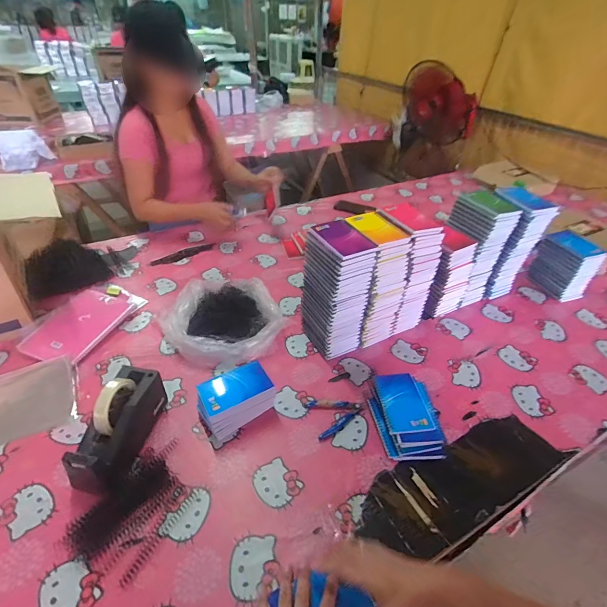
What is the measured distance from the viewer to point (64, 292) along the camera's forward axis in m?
1.06

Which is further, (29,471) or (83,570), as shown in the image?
(29,471)

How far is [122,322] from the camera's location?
0.95 m

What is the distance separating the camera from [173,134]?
4.106 ft

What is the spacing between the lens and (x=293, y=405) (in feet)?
2.54

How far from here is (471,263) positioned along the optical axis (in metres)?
0.98

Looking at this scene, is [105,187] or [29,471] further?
[105,187]

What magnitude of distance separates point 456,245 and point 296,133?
188.6 cm

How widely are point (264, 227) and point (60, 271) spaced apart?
65.5cm

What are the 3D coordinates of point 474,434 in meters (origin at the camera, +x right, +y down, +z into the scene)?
(0.351, 0.268, 0.747)

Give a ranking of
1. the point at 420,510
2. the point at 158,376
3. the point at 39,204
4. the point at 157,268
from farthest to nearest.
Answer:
the point at 157,268 > the point at 39,204 > the point at 158,376 > the point at 420,510

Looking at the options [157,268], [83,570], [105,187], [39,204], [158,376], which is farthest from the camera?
[105,187]

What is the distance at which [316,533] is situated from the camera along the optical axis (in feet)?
1.93

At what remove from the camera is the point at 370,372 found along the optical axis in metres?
0.84

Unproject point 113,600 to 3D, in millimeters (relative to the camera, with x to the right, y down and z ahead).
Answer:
(-267, 418, 513)

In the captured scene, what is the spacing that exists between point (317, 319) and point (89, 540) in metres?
0.57

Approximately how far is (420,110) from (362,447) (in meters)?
2.22

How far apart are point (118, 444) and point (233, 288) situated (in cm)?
48.3

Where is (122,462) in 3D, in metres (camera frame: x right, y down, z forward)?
(-0.317, 0.278, 0.638)

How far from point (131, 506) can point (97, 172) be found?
6.696 feet

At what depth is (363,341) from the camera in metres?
0.91

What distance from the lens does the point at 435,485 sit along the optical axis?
25.94 inches

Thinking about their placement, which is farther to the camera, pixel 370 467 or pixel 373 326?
pixel 373 326
